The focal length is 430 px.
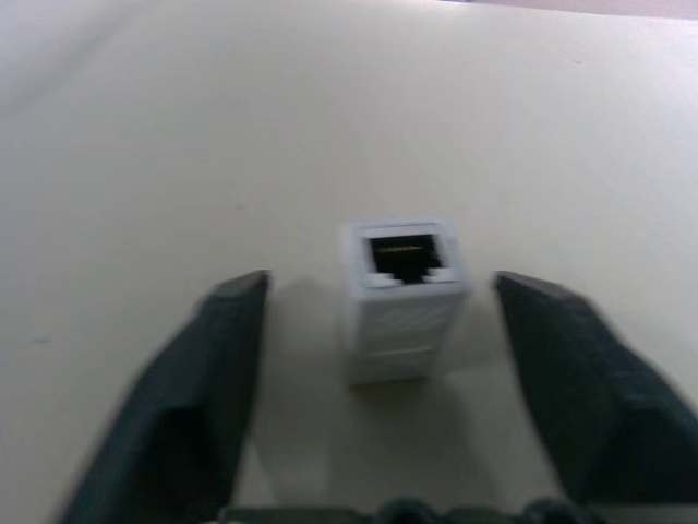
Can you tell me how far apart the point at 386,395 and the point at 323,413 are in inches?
0.57

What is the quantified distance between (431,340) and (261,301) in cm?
3.7

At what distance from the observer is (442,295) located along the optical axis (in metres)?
0.080

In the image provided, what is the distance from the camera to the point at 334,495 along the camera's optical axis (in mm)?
82

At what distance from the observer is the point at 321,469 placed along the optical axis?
8.4 cm

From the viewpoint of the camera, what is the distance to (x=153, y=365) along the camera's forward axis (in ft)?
0.220

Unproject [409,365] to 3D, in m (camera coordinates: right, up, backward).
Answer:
(0.014, -0.022, -0.093)

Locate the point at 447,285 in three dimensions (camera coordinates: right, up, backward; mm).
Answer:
(19, -4, -81)

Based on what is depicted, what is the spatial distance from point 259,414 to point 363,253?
1.56 inches

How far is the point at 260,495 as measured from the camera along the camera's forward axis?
8.0 cm

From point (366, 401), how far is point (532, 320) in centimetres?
3.8

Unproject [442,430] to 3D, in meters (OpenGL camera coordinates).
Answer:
(0.020, -0.035, -0.090)

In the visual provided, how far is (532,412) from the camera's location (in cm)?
8.0

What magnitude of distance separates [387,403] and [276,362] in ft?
0.085

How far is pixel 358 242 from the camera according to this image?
87 millimetres

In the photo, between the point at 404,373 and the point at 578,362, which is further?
the point at 404,373

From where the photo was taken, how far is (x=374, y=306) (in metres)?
0.080

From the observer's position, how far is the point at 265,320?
98mm

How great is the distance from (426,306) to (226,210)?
6.6cm
